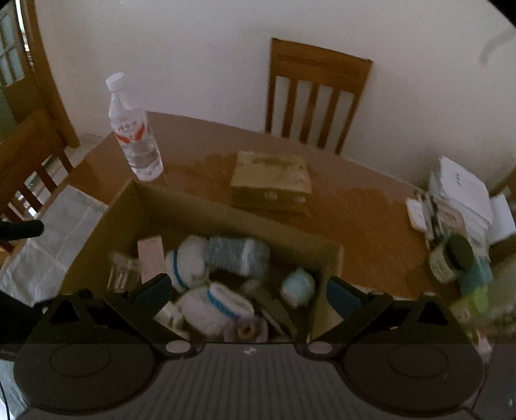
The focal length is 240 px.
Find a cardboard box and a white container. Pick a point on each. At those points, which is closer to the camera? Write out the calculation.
Cardboard box: pixel (266, 181), depth ≈ 37.9 cm
White container: pixel (129, 123), depth ≈ 32.6 cm
Depths: 32.6 < 37.9
Closer: white container
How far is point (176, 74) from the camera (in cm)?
83.3
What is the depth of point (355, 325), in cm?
6.7
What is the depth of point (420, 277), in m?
0.353
